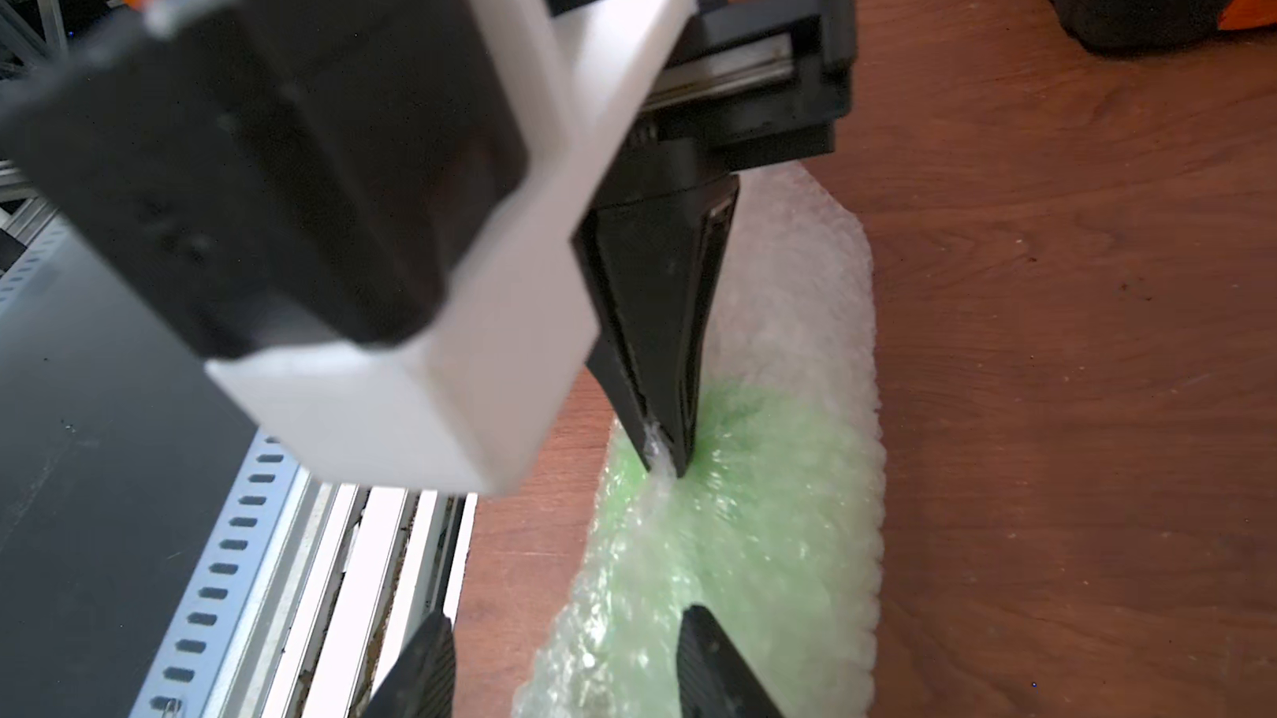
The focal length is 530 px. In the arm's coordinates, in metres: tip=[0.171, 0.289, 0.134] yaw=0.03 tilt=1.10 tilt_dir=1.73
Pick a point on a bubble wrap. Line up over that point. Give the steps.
Bubble wrap: at (797, 466)
Spot straight below the gripper: (657, 692)
Offset right in the picture: about 0.052 m
Offset up in the picture: about 0.045 m
Picture right, in the arm's axes = (cos(yaw), sin(yaw)) = (cos(0.03), sin(0.03)) = (1.000, 0.030)
Picture up, in the arm's axes = (-sin(yaw), cos(yaw)) = (-0.030, 1.000)
Move = offset right * picture right + offset up * picture up = 0.052 * (1.000, 0.030) + 0.045 * (-0.030, 1.000) = (0.051, 0.047) m
Goal = tip + move = (0.171, 0.289) + (0.051, 0.047) = (0.222, 0.336) m
Length of the move = sqrt(0.051^2 + 0.047^2) = 0.069 m
Lined up to begin with (within 0.02 m)? 0.069 >= 0.02, so no
